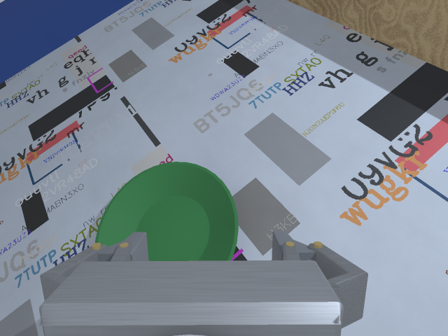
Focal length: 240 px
**Determine whether the spot at pixel (239, 198) is positioned at a distance of less than 0.1 meters from the camera. (yes/no)**
No

**camera distance: the spot at pixel (120, 39) less than the plate at (174, 214)? (yes/no)**
No

**Does the spot at pixel (26, 92) or the spot at pixel (267, 202) sit farther from the camera?**
The spot at pixel (26, 92)

**As seen in the photo, which lies farther from the camera: the spot at pixel (354, 40) or the spot at pixel (12, 89)?**
The spot at pixel (12, 89)

